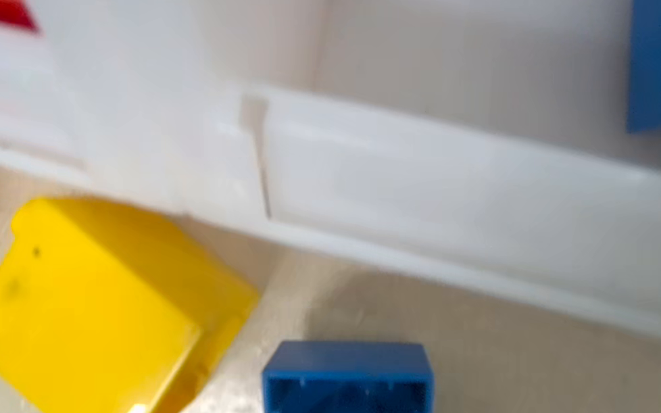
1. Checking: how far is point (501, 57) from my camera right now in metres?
Around 0.097m.
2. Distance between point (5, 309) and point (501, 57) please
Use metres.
Around 0.110m.
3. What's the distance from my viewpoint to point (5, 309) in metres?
Around 0.088m.
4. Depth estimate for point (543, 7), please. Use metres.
Around 0.096m.
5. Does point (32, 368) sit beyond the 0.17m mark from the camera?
No.
